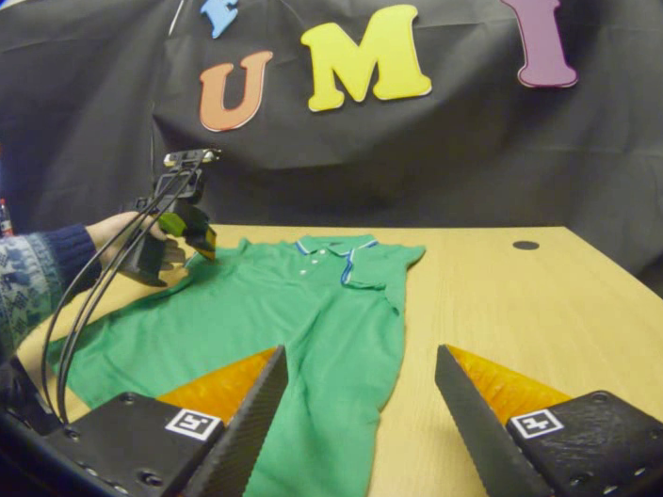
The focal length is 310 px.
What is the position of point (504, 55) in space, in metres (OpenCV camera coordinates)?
(0.372, -0.478, 0.448)

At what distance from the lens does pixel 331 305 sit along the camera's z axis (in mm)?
383

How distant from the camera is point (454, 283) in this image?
406 mm

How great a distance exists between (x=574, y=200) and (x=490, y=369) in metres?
0.657

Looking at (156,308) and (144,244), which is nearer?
(144,244)

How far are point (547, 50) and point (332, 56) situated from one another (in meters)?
0.556

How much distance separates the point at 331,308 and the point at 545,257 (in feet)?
1.258

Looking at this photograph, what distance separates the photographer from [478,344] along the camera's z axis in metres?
0.268

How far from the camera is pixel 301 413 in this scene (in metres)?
0.209

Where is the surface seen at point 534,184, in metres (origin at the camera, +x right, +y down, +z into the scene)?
(0.460, -0.158, 0.559)

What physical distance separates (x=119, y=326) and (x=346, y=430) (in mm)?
345

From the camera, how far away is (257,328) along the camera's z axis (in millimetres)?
347

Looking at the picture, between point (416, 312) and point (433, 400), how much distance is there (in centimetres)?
15.4

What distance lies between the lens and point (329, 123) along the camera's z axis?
732 mm

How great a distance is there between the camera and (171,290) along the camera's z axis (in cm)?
44.7

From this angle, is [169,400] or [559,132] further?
[559,132]

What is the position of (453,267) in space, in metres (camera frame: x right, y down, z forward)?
(0.195, 0.038, 0.458)

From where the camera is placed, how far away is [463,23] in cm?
45.8

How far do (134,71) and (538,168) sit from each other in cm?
147.1

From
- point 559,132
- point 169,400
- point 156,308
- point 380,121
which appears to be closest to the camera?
point 169,400

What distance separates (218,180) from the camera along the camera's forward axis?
37.78 inches

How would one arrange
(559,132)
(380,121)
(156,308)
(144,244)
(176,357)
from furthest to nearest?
(380,121) → (559,132) → (156,308) → (144,244) → (176,357)

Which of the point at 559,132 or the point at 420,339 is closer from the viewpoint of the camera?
the point at 420,339
